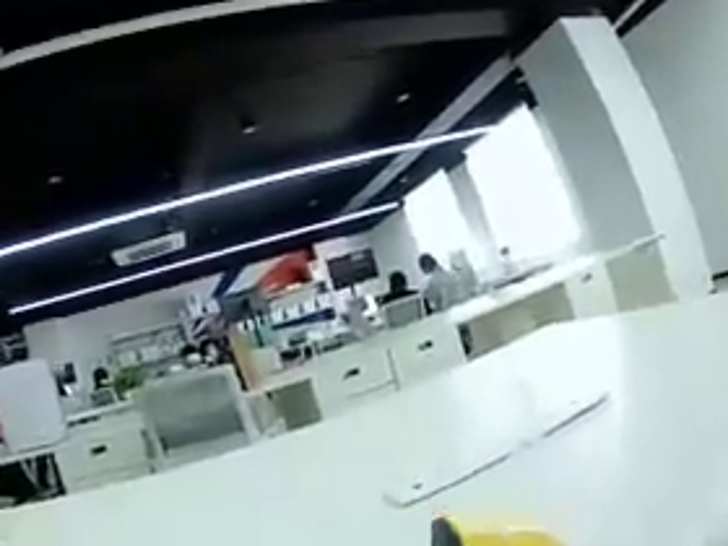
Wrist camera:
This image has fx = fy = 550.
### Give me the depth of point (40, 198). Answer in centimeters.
381.2cm

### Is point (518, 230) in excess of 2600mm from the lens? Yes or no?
Yes

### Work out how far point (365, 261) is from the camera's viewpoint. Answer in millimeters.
5549mm

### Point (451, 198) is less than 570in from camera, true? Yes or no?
Yes

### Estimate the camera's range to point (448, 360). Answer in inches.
109.1in

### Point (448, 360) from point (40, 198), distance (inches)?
131.4in

